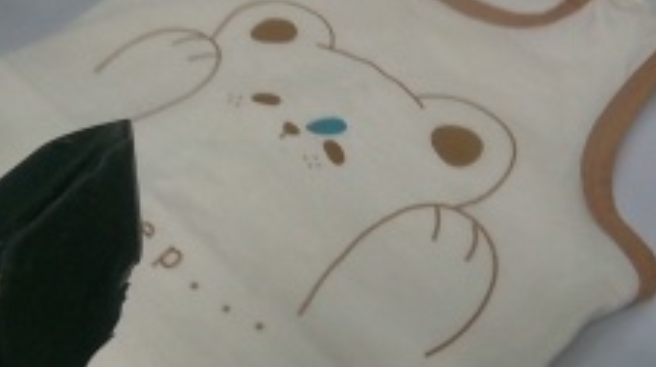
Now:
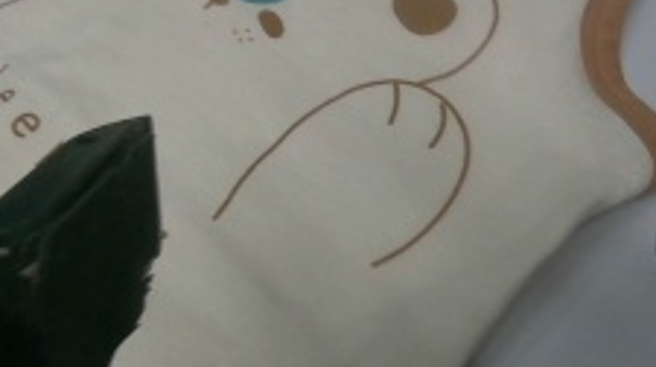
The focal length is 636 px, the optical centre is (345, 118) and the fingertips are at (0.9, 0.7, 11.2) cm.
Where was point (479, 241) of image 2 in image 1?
[507, 338]
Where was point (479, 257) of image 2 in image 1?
[508, 351]
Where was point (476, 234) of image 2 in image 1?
[505, 332]
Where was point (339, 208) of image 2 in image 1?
[397, 308]
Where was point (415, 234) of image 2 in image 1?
[457, 331]
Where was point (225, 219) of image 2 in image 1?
[308, 315]
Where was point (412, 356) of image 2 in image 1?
out of view
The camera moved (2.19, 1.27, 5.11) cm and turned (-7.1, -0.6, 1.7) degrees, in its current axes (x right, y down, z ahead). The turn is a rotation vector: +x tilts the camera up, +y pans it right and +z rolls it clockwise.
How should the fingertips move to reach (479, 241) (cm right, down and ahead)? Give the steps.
Same point in image 1: (507, 338)
Lens distortion: small
Without the rotation = (507, 338) rotated by (7.1, 0.6, -1.7) degrees = (514, 249)
Parallax in x = 514 - 479 = 35 px
Pixels from centre = 514 - 345 = 169 px
Depth = (focal length · move right - pixels from centre · move ahead) / parallax = (636 · 2.19 - 169 · 5.11) / 35 = (1392.84 - 863.59) / 35 = 529.25 / 35 = 15.1 cm
Right of the camera = (x - centre x) · depth / focal length = (479 - 345) · 15.1 / 636 = 3.2 cm
Down from the camera = (y - centre y) · depth / focal length = (241 - 118) · 15.1 / 636 = 2.9 cm
From the fingertips = (right, down, depth) - fingertips = (3.2, 2.9, 15.1) - (0.9, 0.7, 11.2) = (2.3, 2.2, 3.9) cm
Between the fingers? no
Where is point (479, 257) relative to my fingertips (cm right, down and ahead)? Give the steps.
Same point in image 1: (508, 351)
Lens distortion: small
Without the rotation = (508, 351) rotated by (7.1, 0.6, -1.7) degrees = (515, 261)
Parallax in x = 515 - 479 = 36 px
Pixels from centre = 515 - 345 = 170 px
Depth = (focal length · move right - pixels from centre · move ahead) / parallax = (636 · 2.19 - 170 · 5.11) / 36 = (1392.84 - 868.7) / 36 = 524.14 / 36 = 14.6 cm
Right of the camera = (x - centre x) · depth / focal length = (479 - 345) · 14.6 / 636 = 3.1 cm
Down from the camera = (y - centre y) · depth / focal length = (257 - 118) · 14.6 / 636 = 3.2 cm
From the fingertips = (right, down, depth) - fingertips = (3.1, 3.2, 14.6) - (0.9, 0.7, 11.2) = (2.2, 2.5, 3.4) cm
Between the fingers? no
